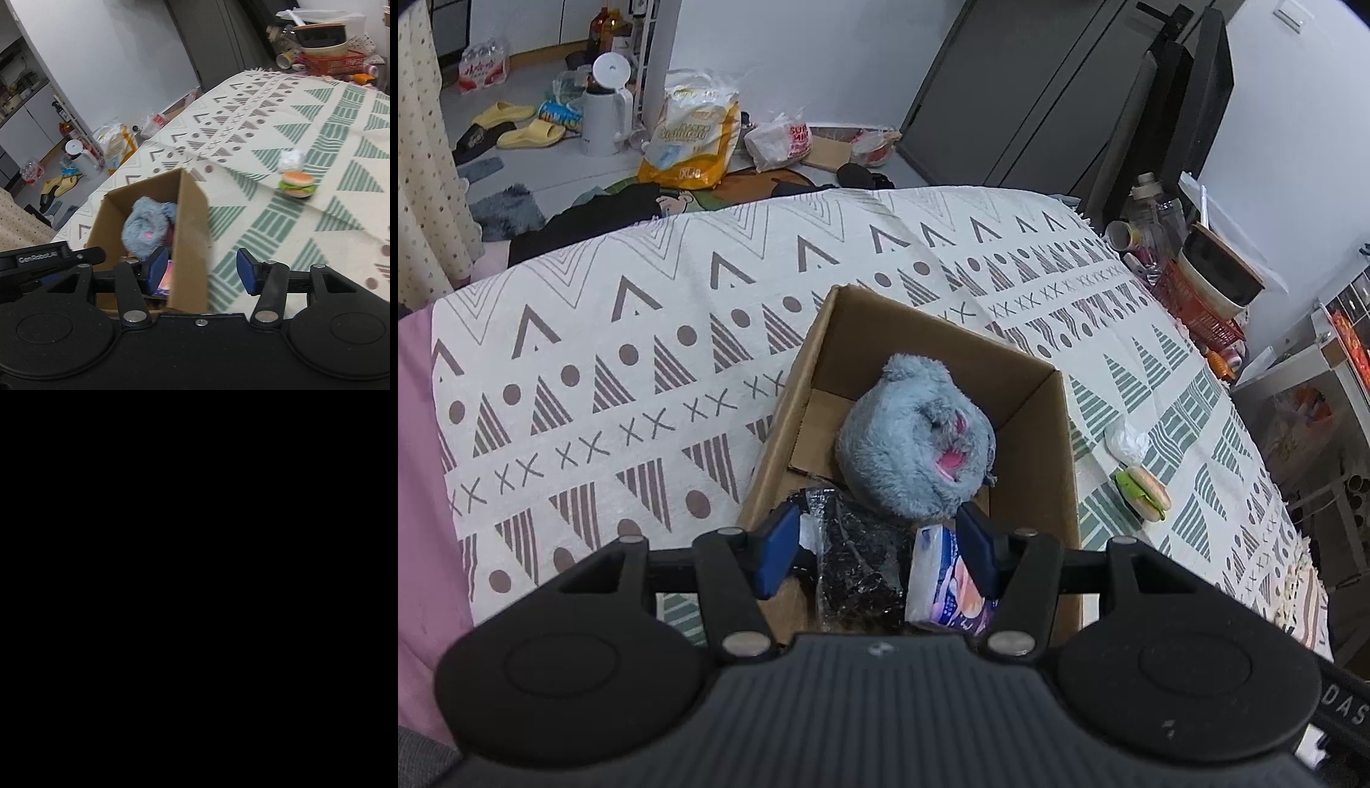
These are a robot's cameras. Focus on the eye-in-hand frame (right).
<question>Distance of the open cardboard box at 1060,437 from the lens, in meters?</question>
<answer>Its depth is about 0.248 meters.</answer>
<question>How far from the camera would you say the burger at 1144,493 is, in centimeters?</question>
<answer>Roughly 32.4 centimeters.</answer>
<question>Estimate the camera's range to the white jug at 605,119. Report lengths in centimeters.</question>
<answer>Around 89.5 centimeters.</answer>
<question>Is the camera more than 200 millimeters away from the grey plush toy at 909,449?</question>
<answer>Yep.</answer>
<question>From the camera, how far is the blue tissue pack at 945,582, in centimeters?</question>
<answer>I'd say 20.4 centimeters.</answer>
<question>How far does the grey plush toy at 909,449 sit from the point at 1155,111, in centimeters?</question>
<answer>It comes to 81.6 centimeters.</answer>
